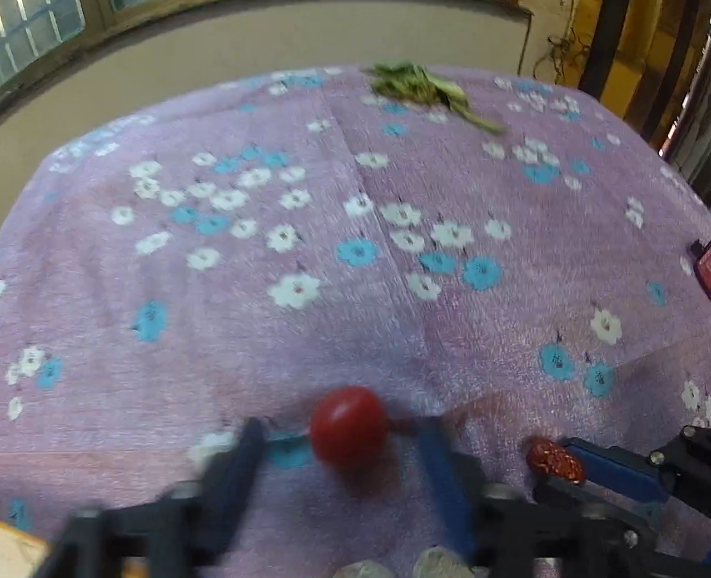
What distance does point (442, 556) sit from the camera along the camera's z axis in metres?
0.10

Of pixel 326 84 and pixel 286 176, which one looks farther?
pixel 326 84

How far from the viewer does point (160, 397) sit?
0.14 meters

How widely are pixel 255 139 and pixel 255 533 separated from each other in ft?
0.95

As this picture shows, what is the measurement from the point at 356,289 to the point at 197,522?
0.14 m

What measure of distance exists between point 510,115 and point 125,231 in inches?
15.50

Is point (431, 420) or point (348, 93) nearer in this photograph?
point (431, 420)

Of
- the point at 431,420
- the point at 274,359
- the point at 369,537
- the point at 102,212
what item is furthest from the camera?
the point at 102,212

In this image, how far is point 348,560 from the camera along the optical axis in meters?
0.10

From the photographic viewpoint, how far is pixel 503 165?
0.26m

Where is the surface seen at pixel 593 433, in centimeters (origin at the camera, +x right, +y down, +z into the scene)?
(12.1, 6.7, 13.0)

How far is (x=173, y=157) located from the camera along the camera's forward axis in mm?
257

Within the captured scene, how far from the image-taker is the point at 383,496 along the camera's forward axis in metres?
0.12

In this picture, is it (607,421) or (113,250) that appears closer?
(607,421)

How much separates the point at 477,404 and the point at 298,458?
80 mm

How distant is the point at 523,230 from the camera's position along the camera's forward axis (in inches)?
8.30

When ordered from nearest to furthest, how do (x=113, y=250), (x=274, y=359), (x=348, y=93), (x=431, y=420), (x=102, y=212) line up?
(x=431, y=420) → (x=274, y=359) → (x=113, y=250) → (x=102, y=212) → (x=348, y=93)

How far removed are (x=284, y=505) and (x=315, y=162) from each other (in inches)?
8.95

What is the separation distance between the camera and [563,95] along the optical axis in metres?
0.41

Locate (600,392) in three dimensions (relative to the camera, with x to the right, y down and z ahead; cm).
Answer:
(13.3, 5.0, 14.3)

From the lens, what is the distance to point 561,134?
1.043ft

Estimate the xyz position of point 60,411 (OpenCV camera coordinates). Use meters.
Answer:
(-0.167, 0.063, 0.130)

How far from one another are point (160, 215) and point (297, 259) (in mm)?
116
